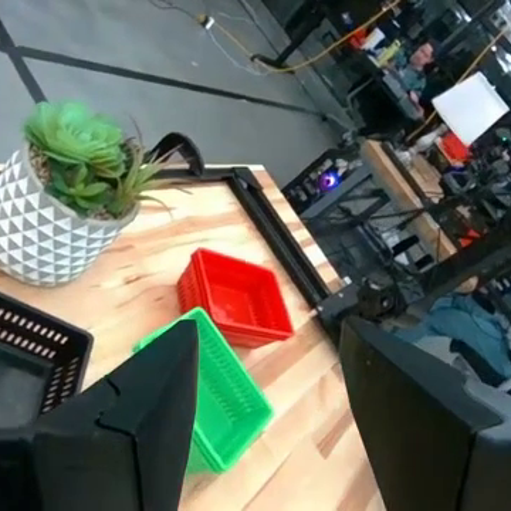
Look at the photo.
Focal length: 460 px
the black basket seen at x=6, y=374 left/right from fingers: 21.6cm left.
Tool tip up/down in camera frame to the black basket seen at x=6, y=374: Down.
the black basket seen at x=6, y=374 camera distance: 42.4cm.
